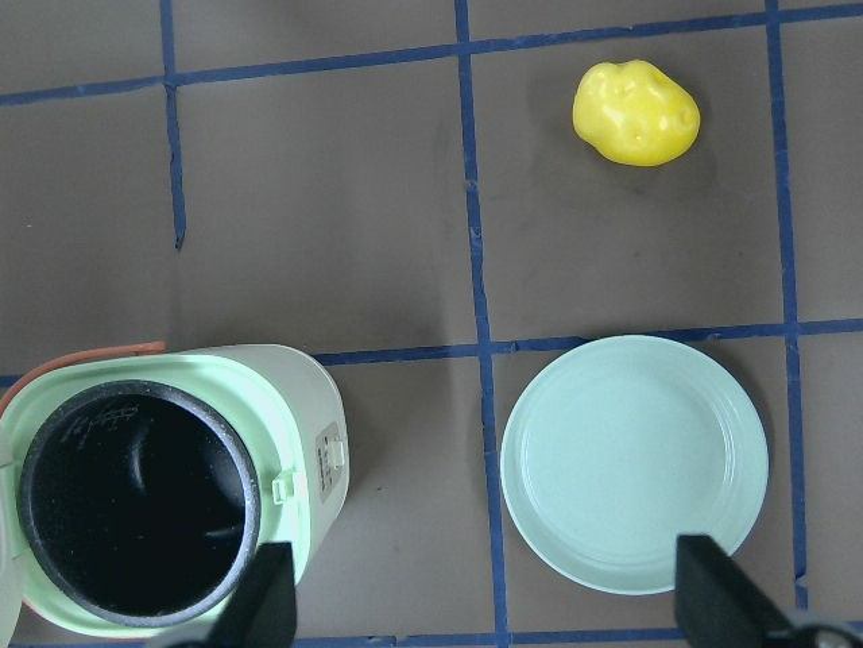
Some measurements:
1. Quick one: is the button at (339, 452) leftward of the tool tip?
Yes.
2. Tool tip moves 500mm along its heading. Still short of the button at (339, 452) afterwards?
No.
